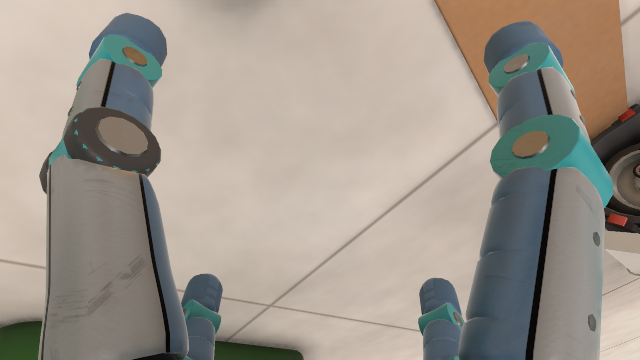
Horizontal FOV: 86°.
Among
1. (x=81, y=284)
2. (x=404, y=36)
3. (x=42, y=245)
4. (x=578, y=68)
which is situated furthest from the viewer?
(x=42, y=245)

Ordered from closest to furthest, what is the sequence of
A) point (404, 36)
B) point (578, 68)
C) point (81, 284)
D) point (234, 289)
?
point (81, 284)
point (404, 36)
point (578, 68)
point (234, 289)

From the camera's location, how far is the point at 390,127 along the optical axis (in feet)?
0.82

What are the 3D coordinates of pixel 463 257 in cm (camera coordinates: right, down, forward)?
(17.5, 9.4, 42.0)

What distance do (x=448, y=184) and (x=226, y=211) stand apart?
0.640 feet

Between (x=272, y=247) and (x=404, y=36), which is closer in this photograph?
(x=404, y=36)

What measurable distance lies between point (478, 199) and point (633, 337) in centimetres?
110.7

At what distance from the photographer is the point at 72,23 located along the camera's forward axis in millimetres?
163

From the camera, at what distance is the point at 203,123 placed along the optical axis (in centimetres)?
21.6

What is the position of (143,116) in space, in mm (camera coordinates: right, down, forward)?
(-36, -13, 70)

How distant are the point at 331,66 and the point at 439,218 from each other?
0.691ft

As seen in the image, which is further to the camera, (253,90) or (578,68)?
(578,68)

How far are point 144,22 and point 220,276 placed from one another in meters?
0.29

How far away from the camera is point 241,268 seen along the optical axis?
34.0cm

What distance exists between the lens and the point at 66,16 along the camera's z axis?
0.16 metres

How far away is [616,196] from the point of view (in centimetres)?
28.4

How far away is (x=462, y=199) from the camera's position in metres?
0.33

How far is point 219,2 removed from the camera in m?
0.17

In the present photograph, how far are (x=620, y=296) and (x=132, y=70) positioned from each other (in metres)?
0.91

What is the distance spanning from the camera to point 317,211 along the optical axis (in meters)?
0.30

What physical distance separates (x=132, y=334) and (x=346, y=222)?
0.28 metres

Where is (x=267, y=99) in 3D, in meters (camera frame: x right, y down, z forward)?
(-0.032, -0.050, 0.213)

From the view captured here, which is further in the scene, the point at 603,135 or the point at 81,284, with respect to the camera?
the point at 603,135
